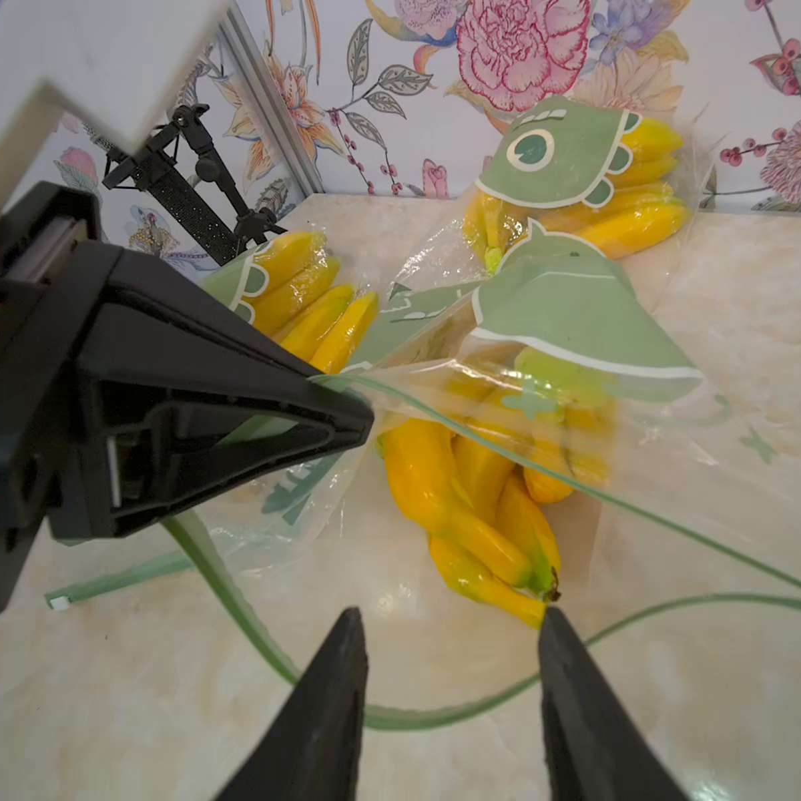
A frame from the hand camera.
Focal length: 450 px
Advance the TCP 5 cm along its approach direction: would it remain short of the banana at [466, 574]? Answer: Yes
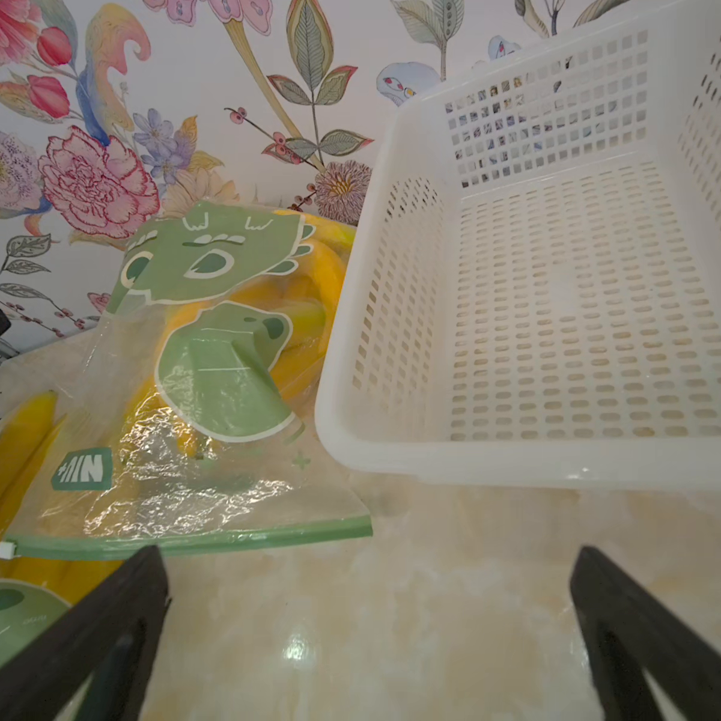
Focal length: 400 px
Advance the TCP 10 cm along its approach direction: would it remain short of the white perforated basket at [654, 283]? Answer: Yes
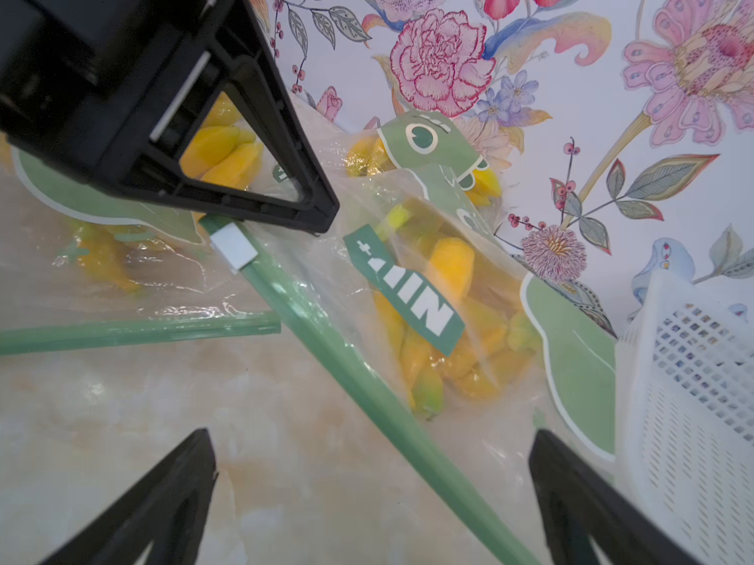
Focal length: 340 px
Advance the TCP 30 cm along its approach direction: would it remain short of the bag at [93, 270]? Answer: No
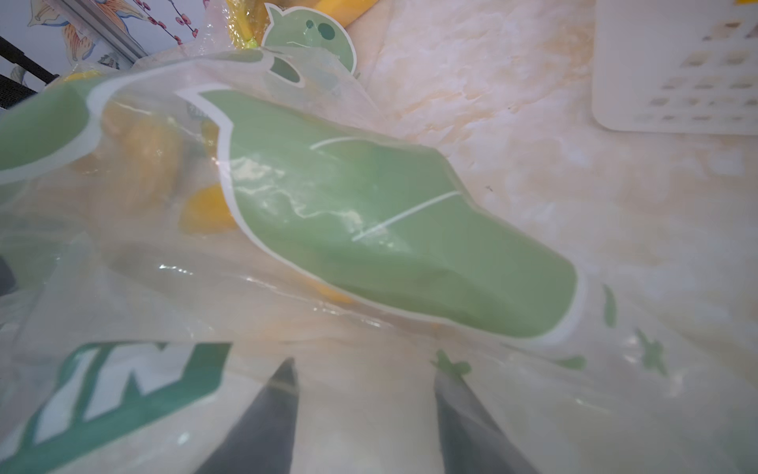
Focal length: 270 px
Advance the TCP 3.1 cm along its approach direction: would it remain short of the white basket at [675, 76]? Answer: Yes
